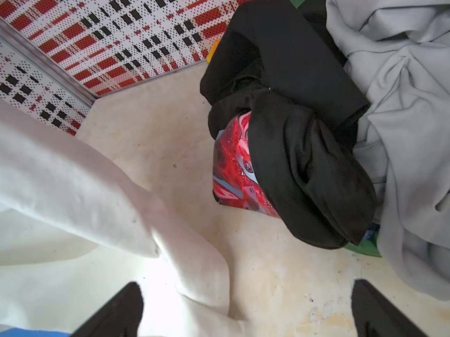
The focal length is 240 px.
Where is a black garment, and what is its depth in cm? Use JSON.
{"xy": [274, 73], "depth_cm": 27.0}
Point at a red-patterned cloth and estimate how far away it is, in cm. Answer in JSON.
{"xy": [227, 164], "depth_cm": 28.9}
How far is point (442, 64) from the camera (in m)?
0.184
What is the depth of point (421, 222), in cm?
17.5
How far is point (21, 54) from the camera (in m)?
0.663
